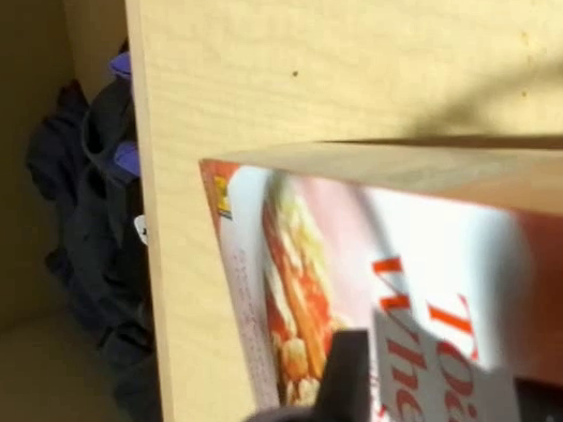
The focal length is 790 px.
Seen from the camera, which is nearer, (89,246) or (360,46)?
(360,46)

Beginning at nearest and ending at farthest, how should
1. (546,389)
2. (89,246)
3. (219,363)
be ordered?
(546,389) → (219,363) → (89,246)

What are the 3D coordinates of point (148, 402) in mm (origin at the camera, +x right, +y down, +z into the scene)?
(-145, 215, 910)

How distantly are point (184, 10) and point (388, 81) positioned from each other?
128mm

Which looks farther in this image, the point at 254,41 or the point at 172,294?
the point at 172,294

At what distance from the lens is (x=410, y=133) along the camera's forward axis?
311 mm

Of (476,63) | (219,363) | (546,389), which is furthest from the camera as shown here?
(219,363)

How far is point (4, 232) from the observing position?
3.743 ft

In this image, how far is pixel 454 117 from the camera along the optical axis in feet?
0.963

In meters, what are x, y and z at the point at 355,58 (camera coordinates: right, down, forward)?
(0.031, -0.062, 0.324)

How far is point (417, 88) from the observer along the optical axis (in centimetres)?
30.3

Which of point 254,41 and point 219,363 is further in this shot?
point 219,363

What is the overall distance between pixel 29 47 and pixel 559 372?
1.069m

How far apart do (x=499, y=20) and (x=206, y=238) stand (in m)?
0.216

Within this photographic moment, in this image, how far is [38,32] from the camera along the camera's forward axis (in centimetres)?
110.1

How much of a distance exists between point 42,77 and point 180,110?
74.8cm

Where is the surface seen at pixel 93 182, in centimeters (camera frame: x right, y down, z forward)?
(-21.2, -3.1, 98.2)

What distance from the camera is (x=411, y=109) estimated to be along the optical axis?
308mm

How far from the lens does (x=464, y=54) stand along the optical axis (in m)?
0.284

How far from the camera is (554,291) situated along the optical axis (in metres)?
0.112

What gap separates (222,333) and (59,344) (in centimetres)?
74.5

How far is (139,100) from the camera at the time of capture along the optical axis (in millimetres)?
446

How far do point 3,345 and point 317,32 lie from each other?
946mm
